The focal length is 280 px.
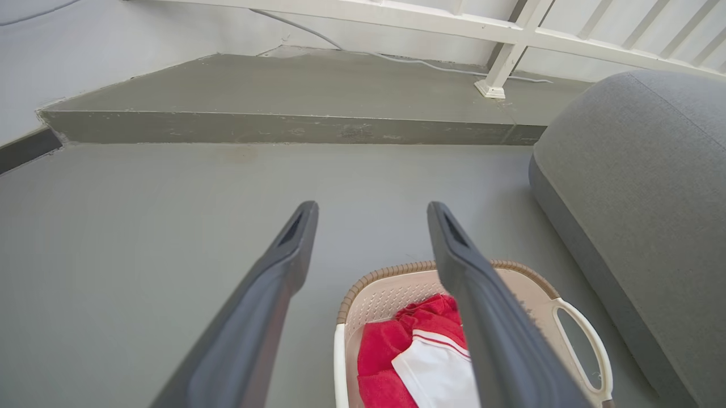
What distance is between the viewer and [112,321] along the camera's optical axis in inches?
13.58

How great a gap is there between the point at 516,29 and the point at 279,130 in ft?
1.956

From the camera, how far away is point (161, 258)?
408 millimetres

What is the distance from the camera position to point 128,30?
48.4 cm

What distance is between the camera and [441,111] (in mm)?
669

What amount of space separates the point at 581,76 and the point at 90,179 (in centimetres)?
147.9

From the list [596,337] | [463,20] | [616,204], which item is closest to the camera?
[596,337]

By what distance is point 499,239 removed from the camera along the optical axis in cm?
54.4

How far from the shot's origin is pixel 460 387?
1.029 ft

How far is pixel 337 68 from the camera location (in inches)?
28.04

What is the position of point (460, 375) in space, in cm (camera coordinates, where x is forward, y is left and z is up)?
(32.0, -11.8, -21.5)

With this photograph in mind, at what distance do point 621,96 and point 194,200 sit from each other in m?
0.725

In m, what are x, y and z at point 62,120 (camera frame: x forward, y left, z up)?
(0.460, 0.530, 0.132)

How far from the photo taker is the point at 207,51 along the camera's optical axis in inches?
25.14

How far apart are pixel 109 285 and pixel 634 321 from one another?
76.2 cm

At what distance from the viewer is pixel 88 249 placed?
39.4 centimetres

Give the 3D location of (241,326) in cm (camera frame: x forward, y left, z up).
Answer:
(6.3, 2.7, -3.0)

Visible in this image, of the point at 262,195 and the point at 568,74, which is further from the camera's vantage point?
the point at 568,74

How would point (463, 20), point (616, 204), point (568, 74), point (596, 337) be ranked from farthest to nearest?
point (568, 74) → point (463, 20) → point (616, 204) → point (596, 337)

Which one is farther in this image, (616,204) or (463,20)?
(463,20)

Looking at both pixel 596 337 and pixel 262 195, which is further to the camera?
pixel 262 195

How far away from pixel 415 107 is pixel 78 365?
719mm

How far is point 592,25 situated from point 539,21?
18.0cm
